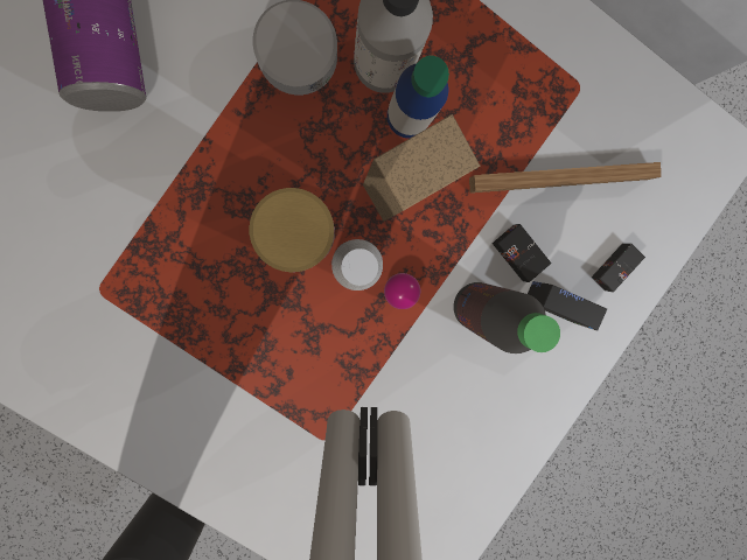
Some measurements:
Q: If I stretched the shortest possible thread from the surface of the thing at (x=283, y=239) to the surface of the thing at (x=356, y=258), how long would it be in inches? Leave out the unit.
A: 0.2
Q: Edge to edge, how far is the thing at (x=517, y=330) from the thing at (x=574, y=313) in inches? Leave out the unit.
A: 1.1
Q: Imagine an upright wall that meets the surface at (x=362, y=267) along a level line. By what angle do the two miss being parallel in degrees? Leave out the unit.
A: 90
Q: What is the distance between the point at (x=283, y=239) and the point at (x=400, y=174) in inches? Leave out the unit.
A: 4.6
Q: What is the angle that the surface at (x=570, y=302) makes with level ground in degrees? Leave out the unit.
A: 0
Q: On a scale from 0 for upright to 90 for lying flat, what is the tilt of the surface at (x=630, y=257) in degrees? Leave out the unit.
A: 89
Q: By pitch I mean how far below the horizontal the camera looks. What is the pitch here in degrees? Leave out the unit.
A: 84
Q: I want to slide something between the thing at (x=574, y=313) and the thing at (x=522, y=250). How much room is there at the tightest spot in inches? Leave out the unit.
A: 0.3
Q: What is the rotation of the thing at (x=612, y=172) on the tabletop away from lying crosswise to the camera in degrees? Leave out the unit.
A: 5
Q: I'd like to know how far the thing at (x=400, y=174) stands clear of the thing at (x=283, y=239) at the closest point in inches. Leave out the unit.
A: 1.9
